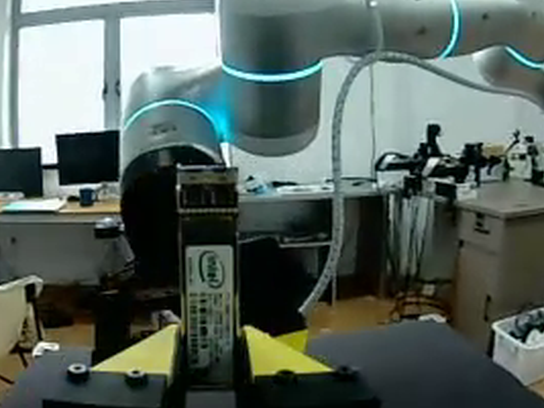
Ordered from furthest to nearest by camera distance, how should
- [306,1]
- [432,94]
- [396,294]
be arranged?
[432,94]
[396,294]
[306,1]

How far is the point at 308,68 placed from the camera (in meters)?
0.37

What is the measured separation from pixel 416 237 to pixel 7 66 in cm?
320.6

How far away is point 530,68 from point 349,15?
304 millimetres

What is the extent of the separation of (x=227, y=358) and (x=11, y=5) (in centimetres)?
363.5

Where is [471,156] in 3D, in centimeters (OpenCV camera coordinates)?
(103.8, -22.5, 203.8)

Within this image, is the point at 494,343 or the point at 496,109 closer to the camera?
the point at 494,343

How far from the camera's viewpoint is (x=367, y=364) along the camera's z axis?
595mm

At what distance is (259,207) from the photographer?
2928 millimetres

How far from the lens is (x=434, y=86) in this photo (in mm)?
3052

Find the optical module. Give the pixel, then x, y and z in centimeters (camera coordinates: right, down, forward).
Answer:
(210, 260), at (-1.5, 1.4, 10.5)

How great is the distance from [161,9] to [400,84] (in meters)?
1.88

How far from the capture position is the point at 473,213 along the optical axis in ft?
6.36

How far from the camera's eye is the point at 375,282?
2.93m

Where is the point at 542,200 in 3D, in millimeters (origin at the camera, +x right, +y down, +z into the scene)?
(1420, 15, 1912)

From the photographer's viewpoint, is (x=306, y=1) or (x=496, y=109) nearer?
(x=306, y=1)

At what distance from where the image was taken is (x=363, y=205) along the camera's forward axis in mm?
2945

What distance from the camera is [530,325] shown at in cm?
172.3
